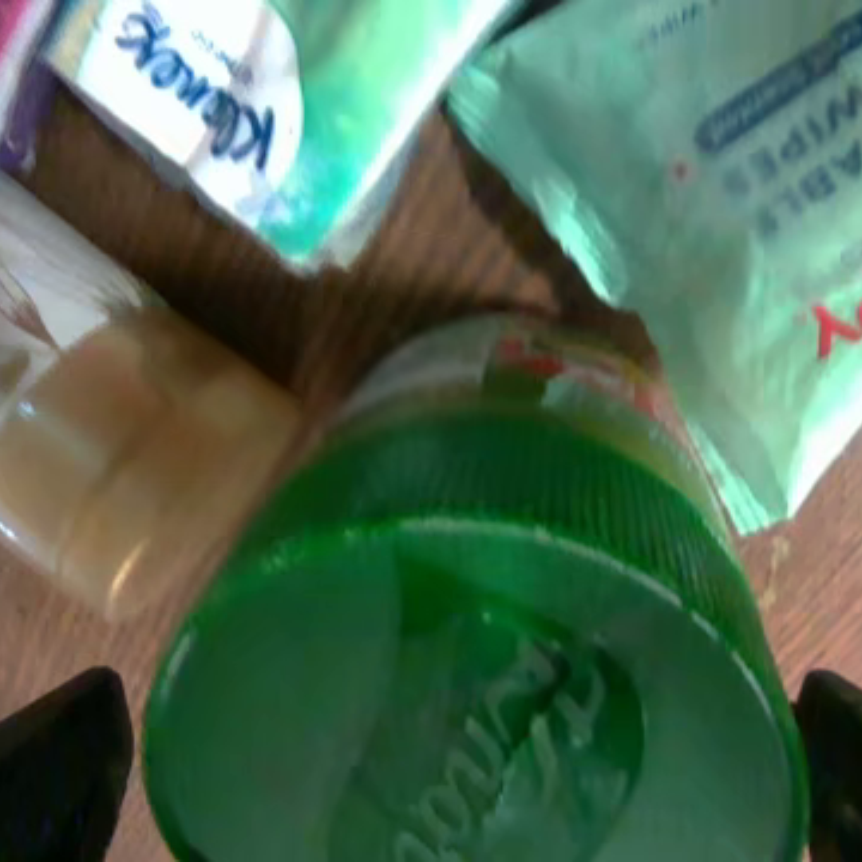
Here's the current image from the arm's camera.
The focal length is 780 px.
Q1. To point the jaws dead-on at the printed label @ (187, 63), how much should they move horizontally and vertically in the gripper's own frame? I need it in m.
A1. left by 0.037, then up by 0.073

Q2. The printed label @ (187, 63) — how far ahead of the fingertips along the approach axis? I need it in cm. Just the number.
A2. 4.7

